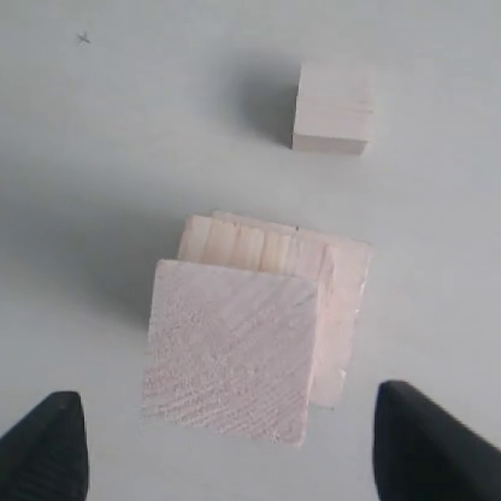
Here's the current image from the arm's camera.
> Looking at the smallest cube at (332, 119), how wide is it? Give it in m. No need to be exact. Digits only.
0.04
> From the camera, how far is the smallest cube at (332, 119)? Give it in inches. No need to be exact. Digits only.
13
